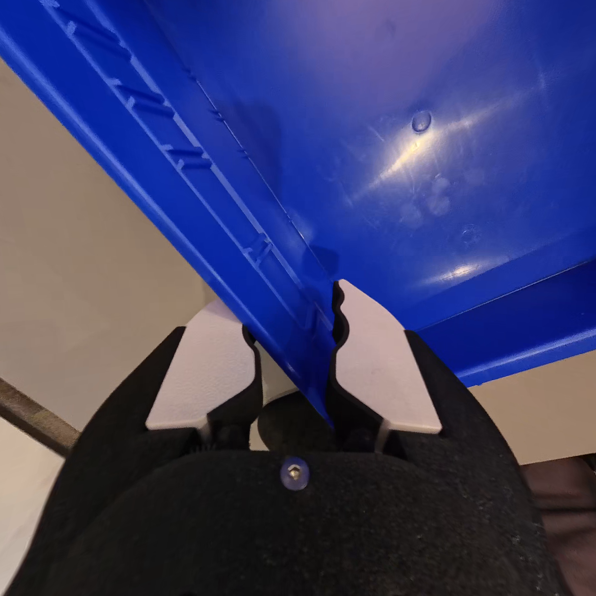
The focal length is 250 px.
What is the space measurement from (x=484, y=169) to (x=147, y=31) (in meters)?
0.182

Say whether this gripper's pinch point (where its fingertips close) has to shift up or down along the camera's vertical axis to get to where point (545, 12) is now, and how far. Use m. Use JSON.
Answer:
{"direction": "up", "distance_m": 0.120}

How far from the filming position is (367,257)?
0.568 ft

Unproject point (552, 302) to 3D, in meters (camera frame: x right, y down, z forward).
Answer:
(0.155, 0.003, 0.152)

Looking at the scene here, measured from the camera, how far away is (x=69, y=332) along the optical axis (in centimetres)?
25.4

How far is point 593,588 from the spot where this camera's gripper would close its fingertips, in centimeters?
40.7

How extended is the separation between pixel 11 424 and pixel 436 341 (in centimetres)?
275.6

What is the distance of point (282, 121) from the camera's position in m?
0.140

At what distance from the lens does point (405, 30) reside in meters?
0.119

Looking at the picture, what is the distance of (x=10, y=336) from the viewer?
0.268 metres

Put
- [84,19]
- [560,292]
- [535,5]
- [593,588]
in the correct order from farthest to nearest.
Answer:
[593,588] → [560,292] → [535,5] → [84,19]

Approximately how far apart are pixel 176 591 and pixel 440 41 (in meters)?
0.203

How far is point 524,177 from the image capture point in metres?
0.142

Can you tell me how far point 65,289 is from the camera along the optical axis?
228mm

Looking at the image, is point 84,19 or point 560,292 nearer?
point 84,19

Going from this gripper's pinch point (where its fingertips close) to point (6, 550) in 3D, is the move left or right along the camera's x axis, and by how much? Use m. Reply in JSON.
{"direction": "left", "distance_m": 1.755}

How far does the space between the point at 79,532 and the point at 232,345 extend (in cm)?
5.1

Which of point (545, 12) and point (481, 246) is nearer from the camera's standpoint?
point (545, 12)

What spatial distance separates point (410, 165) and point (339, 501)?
0.161 metres

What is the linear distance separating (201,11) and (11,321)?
0.326 meters

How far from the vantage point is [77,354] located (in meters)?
0.269

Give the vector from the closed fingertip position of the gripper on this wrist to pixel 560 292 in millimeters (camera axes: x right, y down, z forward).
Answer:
(163, 4, 10)

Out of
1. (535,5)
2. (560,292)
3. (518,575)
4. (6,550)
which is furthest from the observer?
(6,550)

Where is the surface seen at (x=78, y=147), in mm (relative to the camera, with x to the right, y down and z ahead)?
(-147, -101, 168)

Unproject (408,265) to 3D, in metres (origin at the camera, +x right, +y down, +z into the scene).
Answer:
(0.077, -0.022, 0.173)

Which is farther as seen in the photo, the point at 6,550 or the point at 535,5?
the point at 6,550

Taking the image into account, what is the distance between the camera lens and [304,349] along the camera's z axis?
0.394 ft
